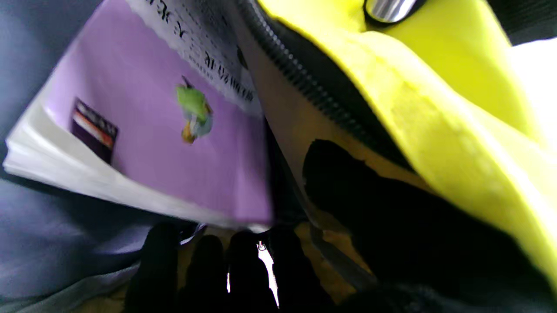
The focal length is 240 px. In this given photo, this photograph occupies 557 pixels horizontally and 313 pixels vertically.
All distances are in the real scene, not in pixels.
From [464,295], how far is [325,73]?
61 millimetres

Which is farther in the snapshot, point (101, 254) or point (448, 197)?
point (101, 254)

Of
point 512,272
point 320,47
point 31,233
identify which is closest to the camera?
point 512,272

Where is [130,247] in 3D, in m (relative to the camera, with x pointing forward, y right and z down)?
(0.176, -0.103, 0.068)

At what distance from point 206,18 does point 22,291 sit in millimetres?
200

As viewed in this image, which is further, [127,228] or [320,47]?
[127,228]

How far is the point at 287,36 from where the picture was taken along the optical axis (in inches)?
2.94

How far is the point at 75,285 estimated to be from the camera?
14.8cm

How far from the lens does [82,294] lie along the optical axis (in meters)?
0.150

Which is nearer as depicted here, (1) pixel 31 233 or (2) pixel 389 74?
(2) pixel 389 74

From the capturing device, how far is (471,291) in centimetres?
4.5

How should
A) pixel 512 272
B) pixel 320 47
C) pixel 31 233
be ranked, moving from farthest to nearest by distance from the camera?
pixel 31 233 → pixel 320 47 → pixel 512 272

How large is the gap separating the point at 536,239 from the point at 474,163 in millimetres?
17

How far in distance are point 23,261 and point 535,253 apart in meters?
0.206

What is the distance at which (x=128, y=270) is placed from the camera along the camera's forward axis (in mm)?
174

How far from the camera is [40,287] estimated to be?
13.5 cm

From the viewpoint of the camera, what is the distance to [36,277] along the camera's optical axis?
133mm

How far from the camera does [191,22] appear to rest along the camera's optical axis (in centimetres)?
15.9

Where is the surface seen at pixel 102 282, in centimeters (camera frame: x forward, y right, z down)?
(16.1, -11.3, 8.7)

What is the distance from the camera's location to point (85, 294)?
15.2cm

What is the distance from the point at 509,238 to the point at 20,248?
0.658 feet

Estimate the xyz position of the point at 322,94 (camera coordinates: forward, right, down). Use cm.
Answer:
(7.0, 1.6, -1.8)

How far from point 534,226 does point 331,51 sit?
5.9 centimetres
